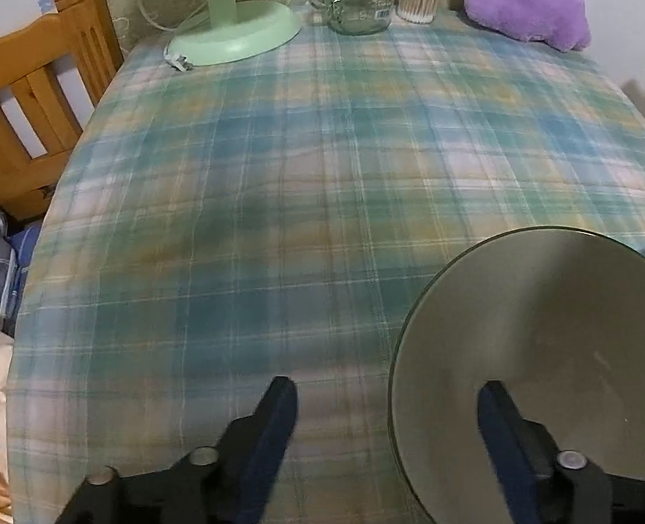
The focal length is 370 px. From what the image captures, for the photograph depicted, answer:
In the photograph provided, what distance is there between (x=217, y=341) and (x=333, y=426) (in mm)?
83

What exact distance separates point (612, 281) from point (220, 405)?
203mm

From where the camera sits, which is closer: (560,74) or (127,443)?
(127,443)

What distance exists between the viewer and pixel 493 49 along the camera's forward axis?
398mm

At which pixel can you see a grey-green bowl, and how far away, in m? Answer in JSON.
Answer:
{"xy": [551, 350], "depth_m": 0.137}

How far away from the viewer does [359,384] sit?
0.194 metres

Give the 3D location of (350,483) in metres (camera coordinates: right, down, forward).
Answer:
(0.011, 0.114, 0.167)

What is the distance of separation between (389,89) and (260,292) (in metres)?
0.239

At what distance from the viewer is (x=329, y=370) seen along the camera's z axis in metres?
0.199

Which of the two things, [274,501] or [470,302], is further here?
[274,501]

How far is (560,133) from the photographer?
307mm

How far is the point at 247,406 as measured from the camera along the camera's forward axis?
189mm

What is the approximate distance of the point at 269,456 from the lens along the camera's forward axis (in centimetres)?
8.4

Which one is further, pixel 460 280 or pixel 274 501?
pixel 274 501

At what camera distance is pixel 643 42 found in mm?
448

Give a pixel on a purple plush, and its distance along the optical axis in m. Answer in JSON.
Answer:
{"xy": [526, 8], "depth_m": 0.382}

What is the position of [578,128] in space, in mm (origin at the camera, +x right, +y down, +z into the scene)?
(271, -154, 316)

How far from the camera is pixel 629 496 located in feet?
0.158

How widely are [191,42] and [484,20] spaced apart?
0.391m
